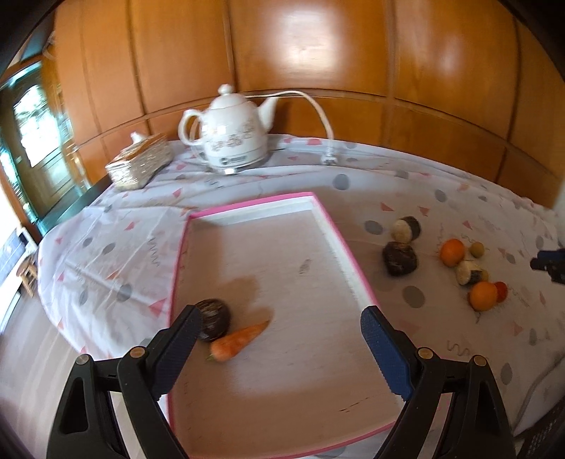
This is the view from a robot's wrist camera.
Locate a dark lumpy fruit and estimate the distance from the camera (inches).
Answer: <400, 258>, 8.6 inches
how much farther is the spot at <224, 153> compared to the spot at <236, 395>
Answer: 10.3 inches
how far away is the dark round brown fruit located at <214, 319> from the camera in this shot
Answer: 7.1 inches
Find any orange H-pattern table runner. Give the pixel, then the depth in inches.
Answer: I can't tell, because I don't see any orange H-pattern table runner.
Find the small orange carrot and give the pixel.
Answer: <237, 340>
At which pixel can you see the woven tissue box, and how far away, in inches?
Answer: <140, 166>, 17.4 inches
